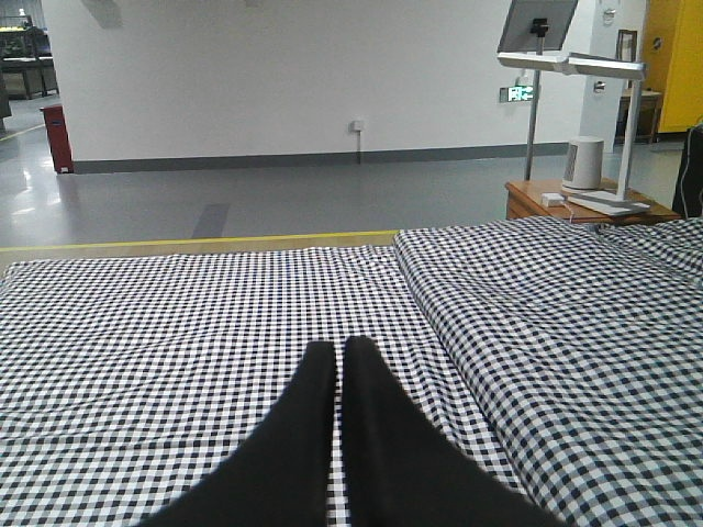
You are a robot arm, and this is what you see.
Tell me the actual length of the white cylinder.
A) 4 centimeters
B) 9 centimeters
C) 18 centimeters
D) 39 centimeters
C

